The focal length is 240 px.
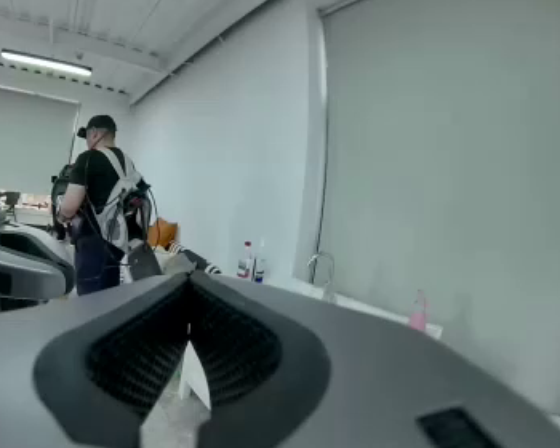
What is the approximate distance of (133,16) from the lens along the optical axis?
1.466m

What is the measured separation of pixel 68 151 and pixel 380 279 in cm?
463.3

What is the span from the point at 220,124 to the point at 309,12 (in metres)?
1.137

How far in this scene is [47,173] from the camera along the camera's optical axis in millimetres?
2792

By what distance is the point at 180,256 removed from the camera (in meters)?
1.892

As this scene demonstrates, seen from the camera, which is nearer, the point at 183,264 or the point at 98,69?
the point at 183,264

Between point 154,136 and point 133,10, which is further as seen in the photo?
point 154,136

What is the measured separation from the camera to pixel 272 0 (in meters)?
1.409

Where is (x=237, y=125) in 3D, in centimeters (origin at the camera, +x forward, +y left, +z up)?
(174.8, 30.0, 74.9)

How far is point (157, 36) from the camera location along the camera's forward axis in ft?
6.120

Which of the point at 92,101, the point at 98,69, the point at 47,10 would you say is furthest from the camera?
the point at 92,101

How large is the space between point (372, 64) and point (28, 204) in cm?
489.7

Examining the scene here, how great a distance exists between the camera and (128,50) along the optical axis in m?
2.021

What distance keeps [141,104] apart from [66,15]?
7.710 ft

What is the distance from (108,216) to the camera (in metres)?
1.128

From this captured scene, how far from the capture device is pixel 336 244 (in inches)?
59.03

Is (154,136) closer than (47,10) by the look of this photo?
No

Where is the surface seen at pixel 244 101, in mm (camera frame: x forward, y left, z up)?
(1689, 236, 925)

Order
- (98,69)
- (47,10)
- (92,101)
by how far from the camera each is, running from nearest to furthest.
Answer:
1. (47,10)
2. (98,69)
3. (92,101)

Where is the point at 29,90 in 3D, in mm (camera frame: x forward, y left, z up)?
(2131, 4065, 2004)

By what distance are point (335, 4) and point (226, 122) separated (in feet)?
4.020

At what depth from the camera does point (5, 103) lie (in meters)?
1.895

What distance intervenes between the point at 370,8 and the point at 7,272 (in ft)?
6.184
